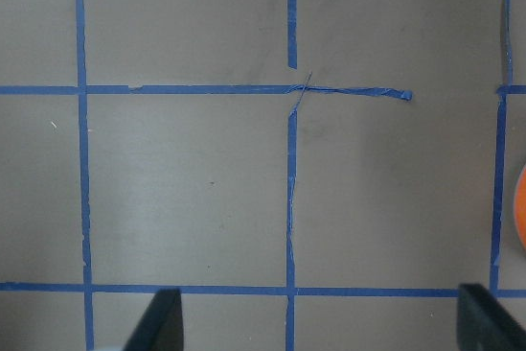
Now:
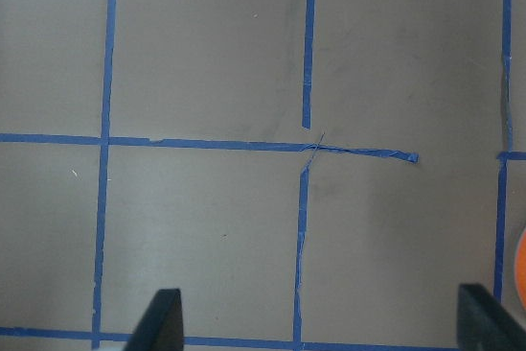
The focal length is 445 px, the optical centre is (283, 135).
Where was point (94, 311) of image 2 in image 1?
[84, 263]
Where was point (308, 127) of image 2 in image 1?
[294, 66]
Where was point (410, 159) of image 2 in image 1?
[403, 97]
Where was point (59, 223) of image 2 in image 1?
[42, 177]
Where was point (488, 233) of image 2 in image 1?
[486, 171]
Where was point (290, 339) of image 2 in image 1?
[284, 284]
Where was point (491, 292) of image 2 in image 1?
[489, 231]
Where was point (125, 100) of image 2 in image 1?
[100, 45]
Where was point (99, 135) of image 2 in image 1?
[75, 84]
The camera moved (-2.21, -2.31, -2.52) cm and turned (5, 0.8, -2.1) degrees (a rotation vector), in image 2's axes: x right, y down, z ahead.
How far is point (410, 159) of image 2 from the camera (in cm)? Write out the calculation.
In image 1: (403, 97)
Lens distortion: small
With the camera's turn undone = (403, 97) rotated by (-5, -0.8, 2.1) degrees = (397, 140)
Shift in y = 140 − 159 = -19 px
Pixels from centre = 140 − 135 = 5 px
Depth = (focal length × move down − pixels from centre × move ahead) / shift = (445 × (-2.31) − 5 × (-2.52)) / (-19) = (-1027.95 − (-12.6)) / (-19) = -1015.35 / (-19) = 53.4 cm
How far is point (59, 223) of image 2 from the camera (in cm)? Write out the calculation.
In image 1: (42, 177)
Lens distortion: small
With the camera's turn undone = (42, 177) rotated by (-5, -0.8, 2.1) degrees = (29, 208)
Shift in x = 29 − 59 = -30 px
Pixels from centre = 29 − 283 = -254 px
Depth = (focal length × move right − pixels from centre × move ahead) / shift = (445 × (-2.21) − (-254) × (-2.52)) / (-30) = (-983.45 − 640.08) / (-30) = -1623.53 / (-30) = 54.1 cm
